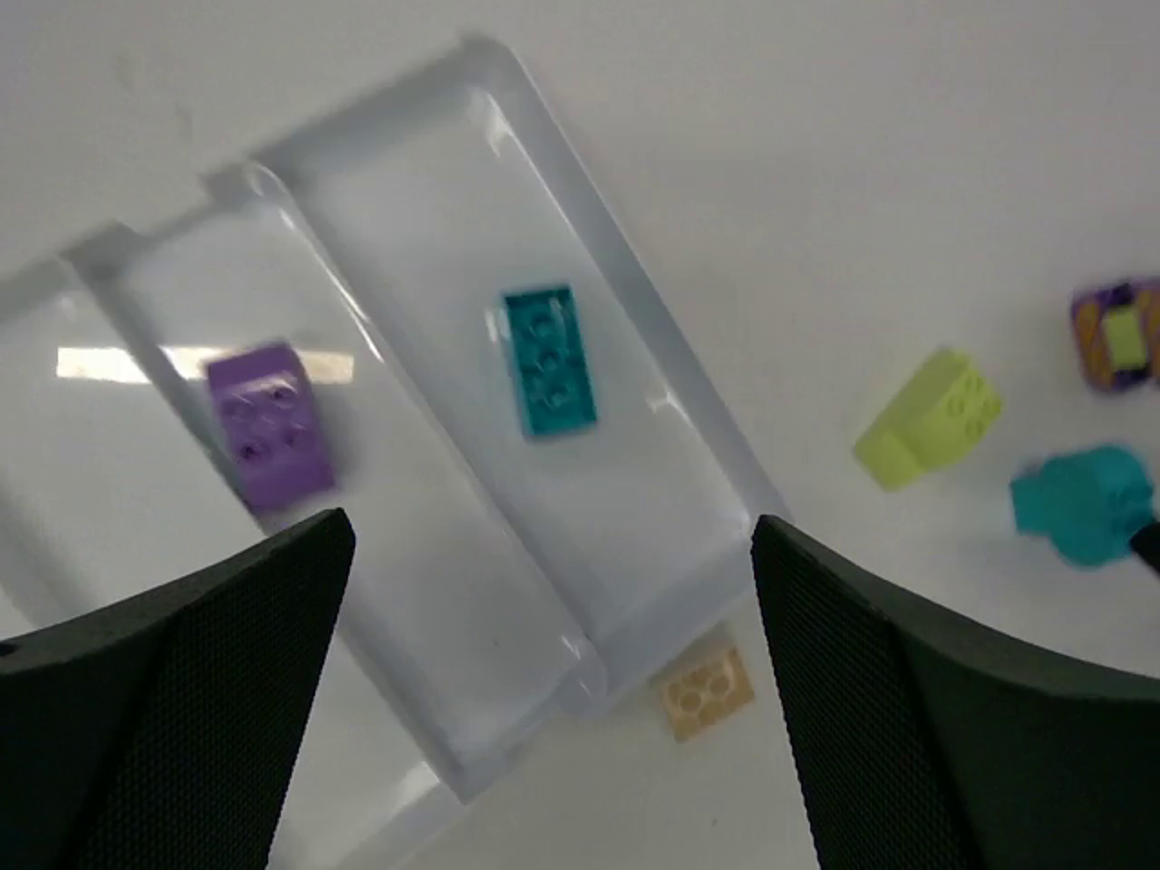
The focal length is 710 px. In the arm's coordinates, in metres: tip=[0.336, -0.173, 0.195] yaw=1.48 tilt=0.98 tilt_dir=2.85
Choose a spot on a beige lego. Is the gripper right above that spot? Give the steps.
Beige lego: pixel (709, 689)
Where the gripper would land: (452, 502)
Offset right in the image ≈ 0.130 m
Offset up in the image ≈ -0.094 m
Image right, in the arm's axes = (cos(yaw), sin(yaw)) = (cos(1.48), sin(1.48)) = (0.091, 0.996)
Image up, in the arm's axes = (-sin(yaw), cos(yaw)) = (-0.996, 0.091)
Move = offset right · image right + offset up · image up = 0.130 · (0.091, 0.996) + (-0.094) · (-0.996, 0.091) = (0.105, 0.121) m
Goal = tip + move = (0.336, -0.173) + (0.105, 0.121) = (0.441, -0.052) m
Length of the move = √(0.105² + 0.121²) = 0.160 m
Lined up (within 0.02 m)? 0.160 ≥ 0.02, so no
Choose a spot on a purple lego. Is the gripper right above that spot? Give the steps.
Purple lego: pixel (272, 423)
Where the gripper would land: (452, 502)
Offset right in the image ≈ -0.072 m
Offset up in the image ≈ 0.030 m
Image right, in the arm's axes = (cos(yaw), sin(yaw)) = (cos(1.48), sin(1.48)) = (0.091, 0.996)
Image up, in the arm's axes = (-sin(yaw), cos(yaw)) = (-0.996, 0.091)
Move = offset right · image right + offset up · image up = -0.072 · (0.091, 0.996) + 0.030 · (-0.996, 0.091) = (-0.036, -0.069) m
Goal = tip + move = (0.336, -0.173) + (-0.036, -0.069) = (0.300, -0.242) m
Length of the move = √((-0.036)² + (-0.069)²) = 0.078 m
Lined up (within 0.02 m)? 0.078 ≥ 0.02, so no
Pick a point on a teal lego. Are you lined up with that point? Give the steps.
Teal lego: pixel (550, 361)
Where the gripper would land: (452, 502)
Offset right in the image ≈ 0.039 m
Offset up in the image ≈ 0.063 m
Image right, in the arm's axes = (cos(yaw), sin(yaw)) = (cos(1.48), sin(1.48)) = (0.091, 0.996)
Image up, in the arm's axes = (-sin(yaw), cos(yaw)) = (-0.996, 0.091)
Move = offset right · image right + offset up · image up = 0.039 · (0.091, 0.996) + 0.063 · (-0.996, 0.091) = (-0.059, 0.045) m
Goal = tip + move = (0.336, -0.173) + (-0.059, 0.045) = (0.277, -0.128) m
Length of the move = √((-0.059)² + 0.045²) = 0.074 m
Lined up (within 0.02 m)? 0.074 ≥ 0.02, so no
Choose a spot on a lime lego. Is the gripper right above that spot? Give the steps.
Lime lego: pixel (928, 417)
Where the gripper would land: (452, 502)
Offset right in the image ≈ 0.233 m
Offset up in the image ≈ 0.044 m
Image right, in the arm's axes = (cos(yaw), sin(yaw)) = (cos(1.48), sin(1.48)) = (0.091, 0.996)
Image up, in the arm's axes = (-sin(yaw), cos(yaw)) = (-0.996, 0.091)
Move = offset right · image right + offset up · image up = 0.233 · (0.091, 0.996) + 0.044 · (-0.996, 0.091) = (-0.023, 0.236) m
Goal = tip + move = (0.336, -0.173) + (-0.023, 0.236) = (0.313, 0.063) m
Length of the move = √((-0.023)² + 0.236²) = 0.237 m
Lined up (within 0.02 m)? 0.237 ≥ 0.02, so no
